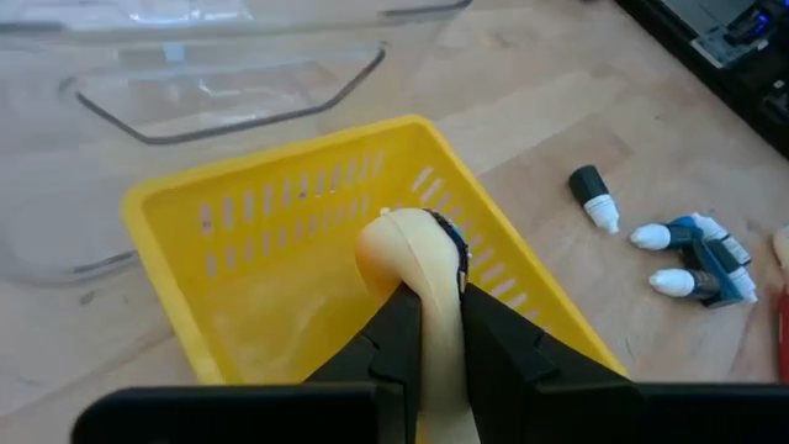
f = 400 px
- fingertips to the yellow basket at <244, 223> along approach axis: 1.3in
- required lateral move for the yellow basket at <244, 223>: Left
